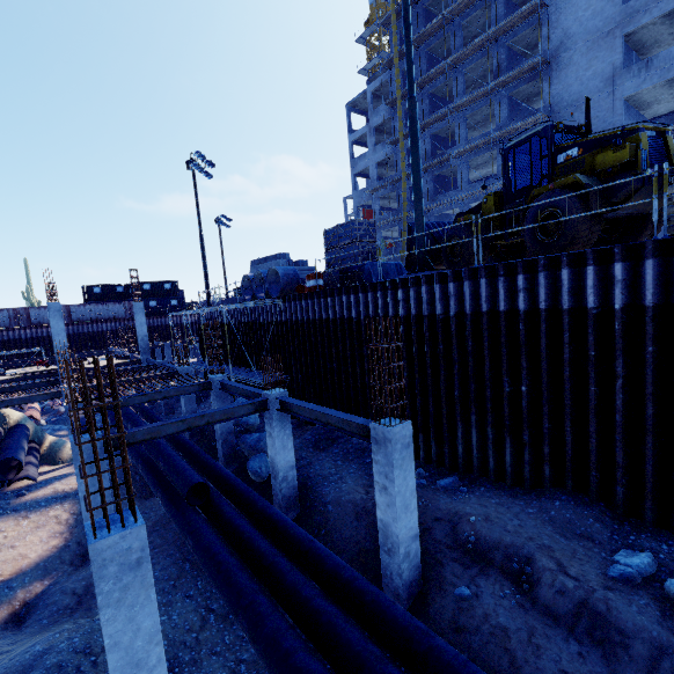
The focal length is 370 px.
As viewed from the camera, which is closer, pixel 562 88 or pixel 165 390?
pixel 165 390

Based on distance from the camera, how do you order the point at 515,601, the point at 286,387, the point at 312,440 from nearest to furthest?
the point at 515,601
the point at 312,440
the point at 286,387

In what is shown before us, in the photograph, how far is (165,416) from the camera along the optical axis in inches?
913

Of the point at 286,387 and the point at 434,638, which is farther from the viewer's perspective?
the point at 286,387

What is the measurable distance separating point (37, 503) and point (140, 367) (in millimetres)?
10022

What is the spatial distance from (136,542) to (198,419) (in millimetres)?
5801

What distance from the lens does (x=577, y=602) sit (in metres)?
6.44

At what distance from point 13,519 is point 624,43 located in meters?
44.6

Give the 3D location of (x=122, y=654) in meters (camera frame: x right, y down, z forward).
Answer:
(-2.63, 3.89, 4.41)

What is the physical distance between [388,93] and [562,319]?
155 ft

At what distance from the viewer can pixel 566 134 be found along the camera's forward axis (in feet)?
40.2

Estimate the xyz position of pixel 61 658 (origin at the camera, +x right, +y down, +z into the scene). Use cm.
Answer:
(-554, 648, 726)

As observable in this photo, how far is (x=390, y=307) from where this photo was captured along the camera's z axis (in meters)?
12.9

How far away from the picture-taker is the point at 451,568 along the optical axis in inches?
320

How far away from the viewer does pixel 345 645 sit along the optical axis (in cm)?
575

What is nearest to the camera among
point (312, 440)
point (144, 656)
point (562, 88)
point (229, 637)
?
point (144, 656)

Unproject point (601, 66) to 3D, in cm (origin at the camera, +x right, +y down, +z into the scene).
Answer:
(1870, -1910, 2688)

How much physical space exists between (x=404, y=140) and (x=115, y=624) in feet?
148

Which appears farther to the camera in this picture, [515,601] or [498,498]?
[498,498]

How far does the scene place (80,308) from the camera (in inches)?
1849

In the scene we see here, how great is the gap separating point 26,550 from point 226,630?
797 cm

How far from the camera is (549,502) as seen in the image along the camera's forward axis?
8.88 m

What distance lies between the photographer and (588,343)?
8.32 meters
